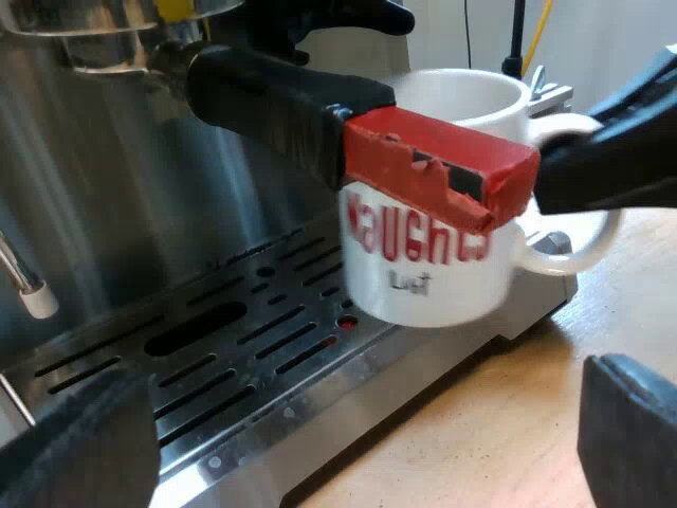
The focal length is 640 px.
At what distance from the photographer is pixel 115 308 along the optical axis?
0.337 meters

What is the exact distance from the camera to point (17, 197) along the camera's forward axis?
0.284 metres

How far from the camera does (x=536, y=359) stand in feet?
1.227

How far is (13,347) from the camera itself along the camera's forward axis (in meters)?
0.311

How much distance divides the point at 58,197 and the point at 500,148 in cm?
22.4

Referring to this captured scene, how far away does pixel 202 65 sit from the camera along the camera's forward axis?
0.677 ft

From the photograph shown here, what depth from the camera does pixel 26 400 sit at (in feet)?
0.939

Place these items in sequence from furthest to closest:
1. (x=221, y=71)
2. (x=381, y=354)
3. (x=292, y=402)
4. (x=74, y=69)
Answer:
(x=381, y=354) > (x=292, y=402) > (x=74, y=69) > (x=221, y=71)

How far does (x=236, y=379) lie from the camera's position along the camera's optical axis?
29.0cm

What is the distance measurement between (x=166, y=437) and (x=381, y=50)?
0.253 meters

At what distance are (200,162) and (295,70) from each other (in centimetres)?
16.4

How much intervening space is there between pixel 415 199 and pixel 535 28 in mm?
1303

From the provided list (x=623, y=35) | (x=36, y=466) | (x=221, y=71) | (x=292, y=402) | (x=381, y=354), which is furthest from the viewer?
(x=623, y=35)

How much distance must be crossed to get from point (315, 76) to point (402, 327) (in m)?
0.162

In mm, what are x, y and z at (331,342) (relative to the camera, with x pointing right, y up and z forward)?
(-7, -35, 311)

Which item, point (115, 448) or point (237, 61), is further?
point (237, 61)

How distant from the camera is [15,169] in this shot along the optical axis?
28.0 cm

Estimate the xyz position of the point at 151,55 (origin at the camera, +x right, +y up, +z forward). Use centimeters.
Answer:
(-6.8, 7.5, 22.5)

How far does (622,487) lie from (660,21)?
1286mm

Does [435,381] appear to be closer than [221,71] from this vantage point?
No

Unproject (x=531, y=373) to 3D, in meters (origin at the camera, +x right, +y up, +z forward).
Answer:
(0.104, -0.058, 0.364)

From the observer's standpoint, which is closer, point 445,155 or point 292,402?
point 445,155

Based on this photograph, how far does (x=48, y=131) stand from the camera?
0.284m
